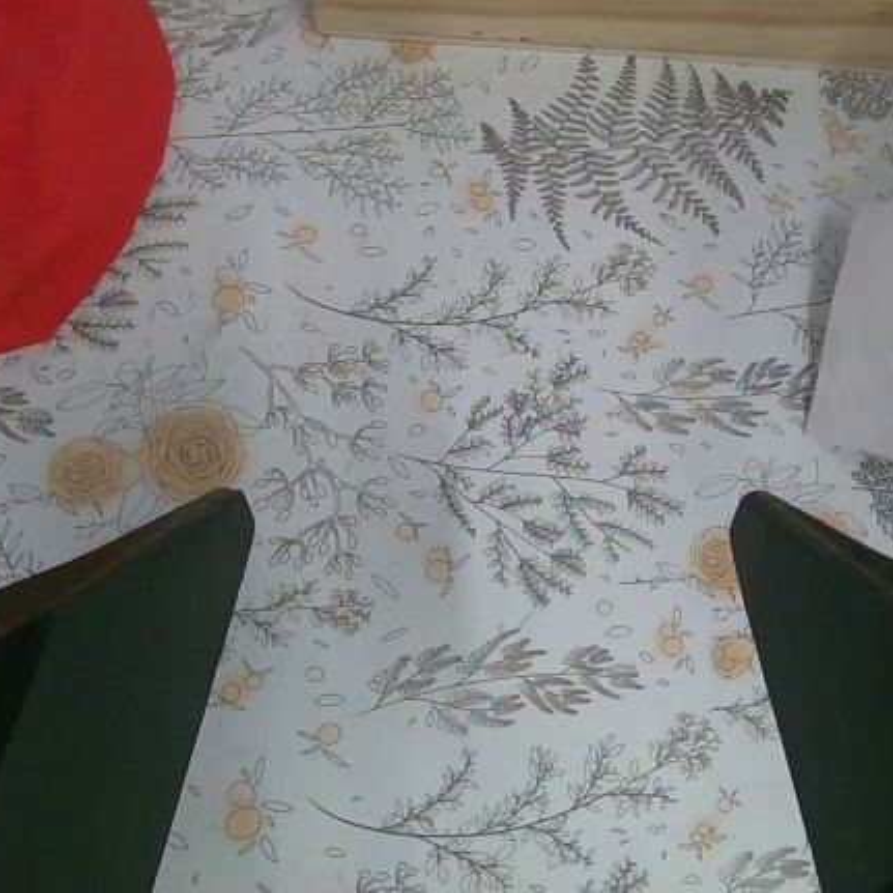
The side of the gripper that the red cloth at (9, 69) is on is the left.
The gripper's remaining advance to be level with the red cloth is 8.6 inches.
